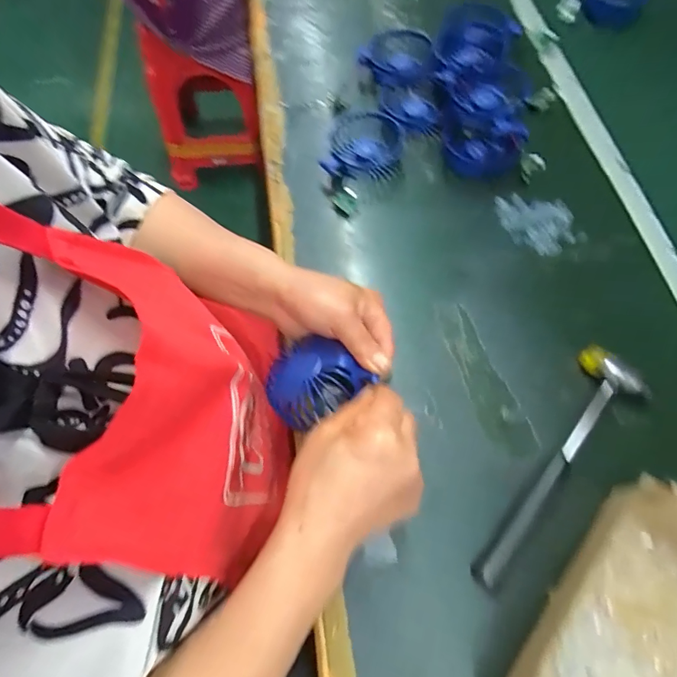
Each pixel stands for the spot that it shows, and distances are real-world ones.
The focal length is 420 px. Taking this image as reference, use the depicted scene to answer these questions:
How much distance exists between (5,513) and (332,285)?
242 millimetres

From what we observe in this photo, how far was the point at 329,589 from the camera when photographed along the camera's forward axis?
261 millimetres

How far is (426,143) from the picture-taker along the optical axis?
51.5cm

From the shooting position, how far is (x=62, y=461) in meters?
0.218

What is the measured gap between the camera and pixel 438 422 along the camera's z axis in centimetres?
39.8

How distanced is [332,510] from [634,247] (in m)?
0.406

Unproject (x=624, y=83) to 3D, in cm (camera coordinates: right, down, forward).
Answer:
(51.7, -46.1, 75.2)

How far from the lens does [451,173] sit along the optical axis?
0.496 meters

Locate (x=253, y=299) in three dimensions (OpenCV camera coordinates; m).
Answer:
(-0.076, -0.034, 0.369)

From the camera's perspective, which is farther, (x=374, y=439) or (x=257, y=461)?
(x=257, y=461)

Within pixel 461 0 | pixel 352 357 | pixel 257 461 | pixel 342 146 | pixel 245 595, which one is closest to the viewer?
pixel 245 595

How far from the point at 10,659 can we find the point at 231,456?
148 millimetres

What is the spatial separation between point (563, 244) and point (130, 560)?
47.4 cm

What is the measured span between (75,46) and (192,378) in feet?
5.759

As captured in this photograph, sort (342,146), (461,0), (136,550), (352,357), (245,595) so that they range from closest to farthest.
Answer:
(136,550) < (245,595) < (352,357) < (342,146) < (461,0)

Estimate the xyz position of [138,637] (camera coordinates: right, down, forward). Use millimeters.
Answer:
(-105, 157, 219)

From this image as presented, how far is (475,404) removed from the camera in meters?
0.396

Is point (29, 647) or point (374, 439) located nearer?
point (29, 647)

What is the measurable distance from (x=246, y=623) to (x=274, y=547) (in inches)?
1.77

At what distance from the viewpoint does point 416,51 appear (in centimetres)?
54.0

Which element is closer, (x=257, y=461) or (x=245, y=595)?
(x=245, y=595)

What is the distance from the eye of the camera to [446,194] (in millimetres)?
478

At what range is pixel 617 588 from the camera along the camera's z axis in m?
0.322
